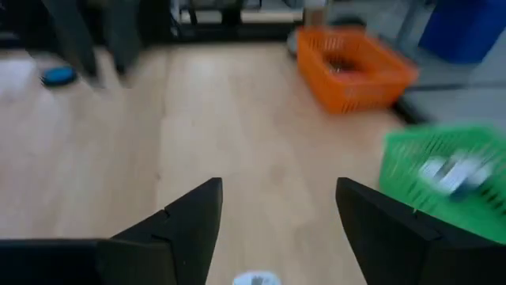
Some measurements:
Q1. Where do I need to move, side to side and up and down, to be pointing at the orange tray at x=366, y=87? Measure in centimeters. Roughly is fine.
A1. Right 12 cm, up 1 cm.

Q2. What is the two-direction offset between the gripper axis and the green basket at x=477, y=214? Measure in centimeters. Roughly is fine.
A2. Right 19 cm, down 9 cm.

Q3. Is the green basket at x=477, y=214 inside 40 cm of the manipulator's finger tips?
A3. Yes.

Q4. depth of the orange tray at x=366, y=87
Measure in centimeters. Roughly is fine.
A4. 30 cm.

